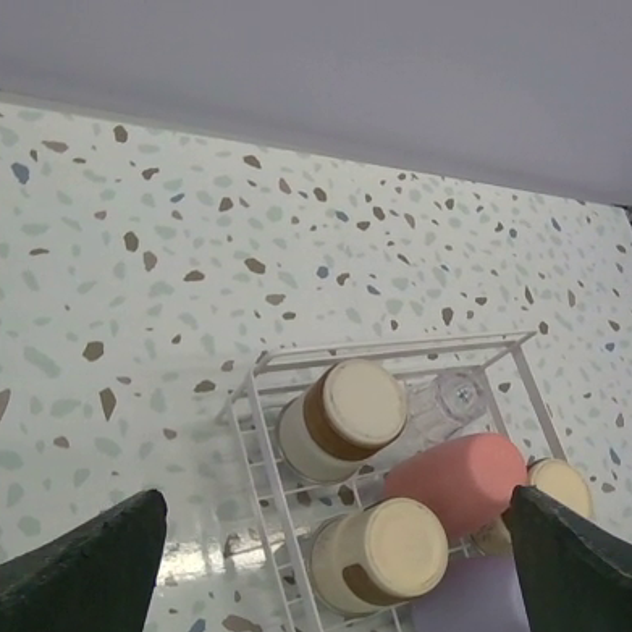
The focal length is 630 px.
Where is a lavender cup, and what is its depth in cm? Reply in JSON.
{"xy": [472, 618], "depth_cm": 44.0}
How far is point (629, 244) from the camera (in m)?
0.924
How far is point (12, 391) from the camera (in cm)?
46.0
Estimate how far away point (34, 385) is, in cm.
46.9
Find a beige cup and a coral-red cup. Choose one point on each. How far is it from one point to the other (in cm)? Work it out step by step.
Beige cup: pixel (380, 556), depth ≈ 40.1 cm
Coral-red cup: pixel (466, 477), depth ≈ 43.8 cm
Difference in the image plane ≈ 7.5 cm
Depth difference = 43.8 - 40.1 = 3.7 cm
Straight-line distance = √(difference in the image plane² + depth difference²) = √(7.5² + 3.7²) = 8.4 cm
